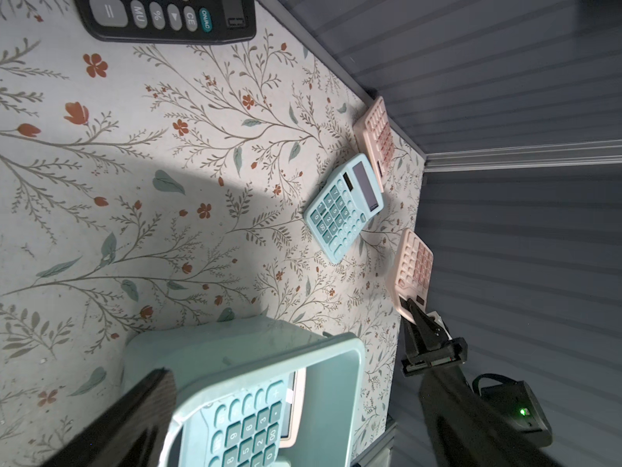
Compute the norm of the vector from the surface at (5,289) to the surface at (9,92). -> 12.9 cm
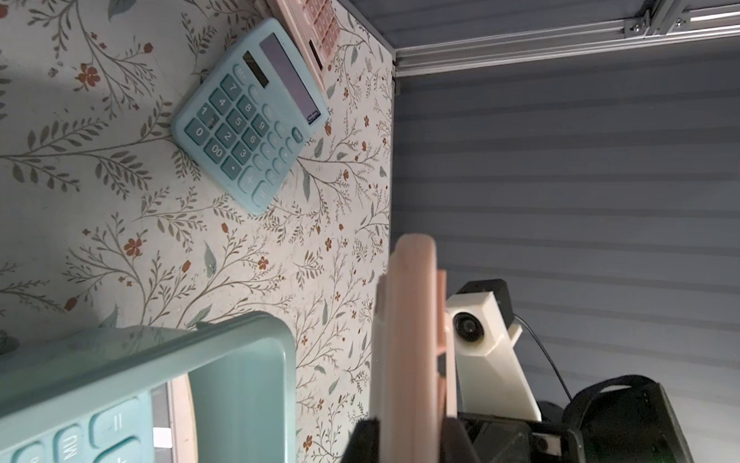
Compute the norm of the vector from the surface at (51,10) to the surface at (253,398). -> 25.5 cm
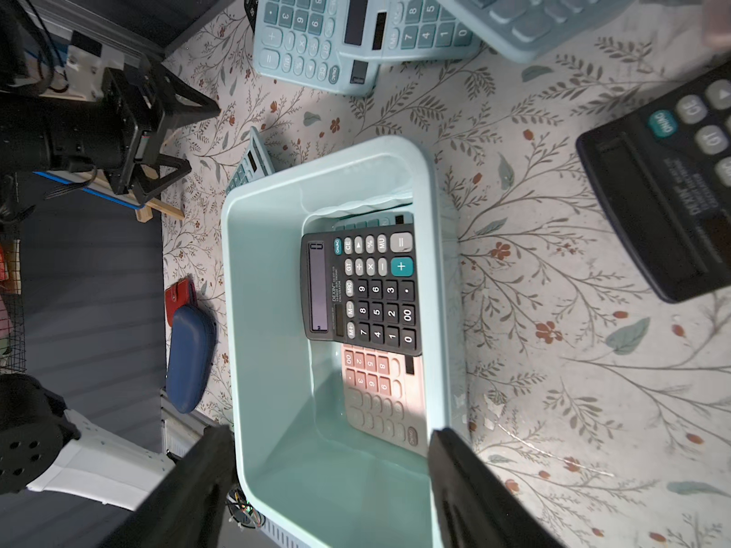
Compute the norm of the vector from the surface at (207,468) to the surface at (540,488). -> 32.6 cm
